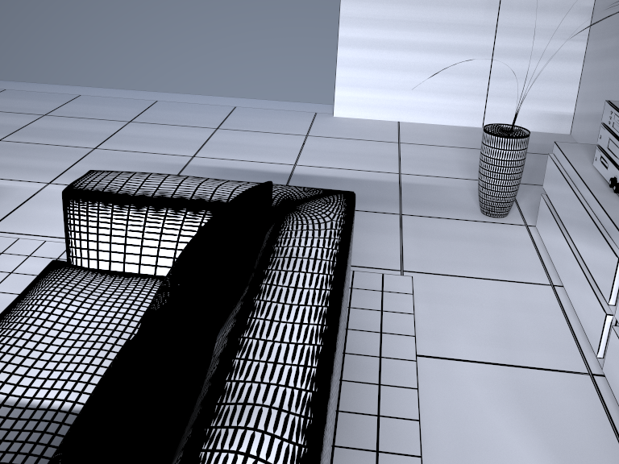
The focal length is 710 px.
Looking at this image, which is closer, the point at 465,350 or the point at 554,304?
the point at 465,350

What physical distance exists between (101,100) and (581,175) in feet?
12.0

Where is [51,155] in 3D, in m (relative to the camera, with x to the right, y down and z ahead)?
(-1.48, -0.44, 4.04)

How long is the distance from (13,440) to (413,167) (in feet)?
9.92

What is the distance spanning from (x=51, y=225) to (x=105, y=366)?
1.62m

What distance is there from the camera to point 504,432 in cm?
208

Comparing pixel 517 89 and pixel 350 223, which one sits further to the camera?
pixel 517 89

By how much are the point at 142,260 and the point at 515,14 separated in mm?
3496

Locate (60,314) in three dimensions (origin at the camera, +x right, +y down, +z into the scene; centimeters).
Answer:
(-68, 22, 195)

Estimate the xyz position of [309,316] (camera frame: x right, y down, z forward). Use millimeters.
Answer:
(-1, 182, 1545)

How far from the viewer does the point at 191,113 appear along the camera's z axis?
501 cm

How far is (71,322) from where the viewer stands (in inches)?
75.7

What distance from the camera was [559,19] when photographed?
15.3 ft

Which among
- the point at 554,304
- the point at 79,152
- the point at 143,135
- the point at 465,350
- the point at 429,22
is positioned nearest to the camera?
the point at 465,350

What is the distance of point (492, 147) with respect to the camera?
333 centimetres

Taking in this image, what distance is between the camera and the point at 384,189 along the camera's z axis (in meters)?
3.80

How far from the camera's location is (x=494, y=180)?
339 cm

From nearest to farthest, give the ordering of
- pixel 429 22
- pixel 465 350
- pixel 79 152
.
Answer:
pixel 465 350
pixel 79 152
pixel 429 22

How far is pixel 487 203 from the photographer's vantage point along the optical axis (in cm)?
347

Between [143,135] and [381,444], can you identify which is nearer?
[381,444]

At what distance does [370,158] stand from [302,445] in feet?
10.6

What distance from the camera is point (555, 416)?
215cm

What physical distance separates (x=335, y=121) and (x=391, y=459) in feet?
11.0
